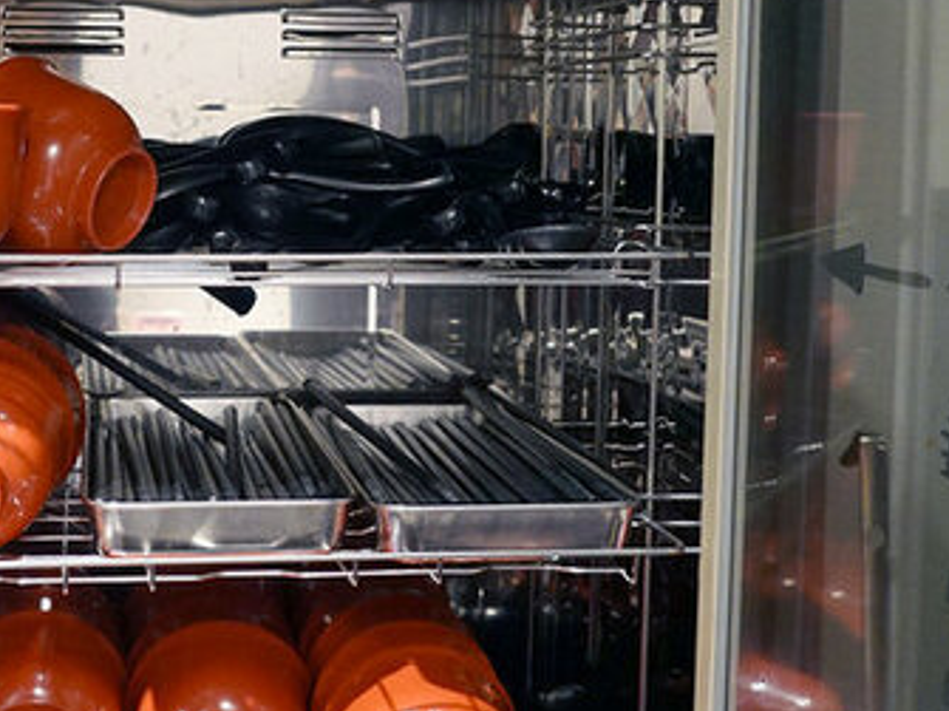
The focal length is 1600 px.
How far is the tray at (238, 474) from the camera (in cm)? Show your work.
Edge pixels: (86, 487), (351, 489)
True size ~ 14.3 cm
Apparent size = sqrt((351 - 86)**2 + (489 - 487)**2) = 265 px
Distance from the camera = focal length * true size / apparent size = 1600 * 14.3 / 265 = 86.3 cm
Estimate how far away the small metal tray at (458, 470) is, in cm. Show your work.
Edge pixels: (322, 415), (627, 540)
True size ~ 17.7 cm
Apparent size = sqrt((627 - 322)**2 + (540 - 415)**2) = 330 px
Distance from the camera = focal length * true size / apparent size = 1600 * 17.7 / 330 = 85.8 cm
